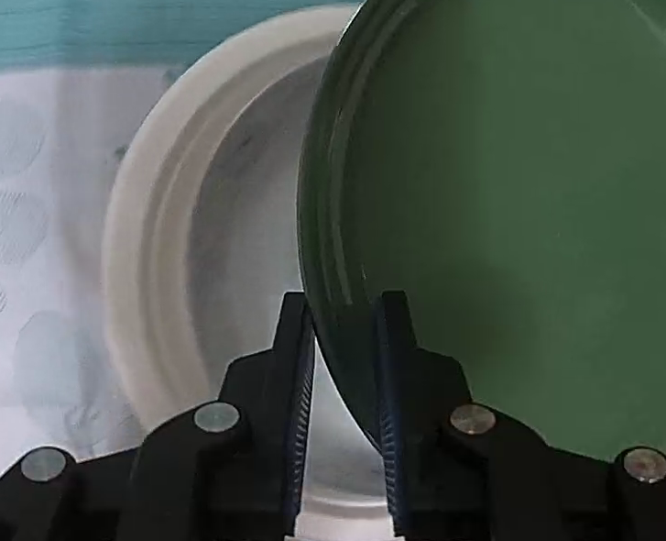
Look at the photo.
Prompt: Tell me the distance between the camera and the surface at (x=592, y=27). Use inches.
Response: 6.0 in

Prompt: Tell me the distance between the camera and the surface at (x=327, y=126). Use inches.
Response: 4.9 in

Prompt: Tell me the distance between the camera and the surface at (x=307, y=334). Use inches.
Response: 4.4 in

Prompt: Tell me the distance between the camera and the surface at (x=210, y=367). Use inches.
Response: 8.4 in

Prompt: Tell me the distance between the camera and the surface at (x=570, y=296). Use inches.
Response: 6.1 in

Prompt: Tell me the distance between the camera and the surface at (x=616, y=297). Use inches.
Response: 6.2 in

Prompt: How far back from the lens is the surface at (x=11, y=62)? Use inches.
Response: 7.5 in

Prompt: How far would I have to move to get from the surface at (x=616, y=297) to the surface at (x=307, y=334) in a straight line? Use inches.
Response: 4.0 in

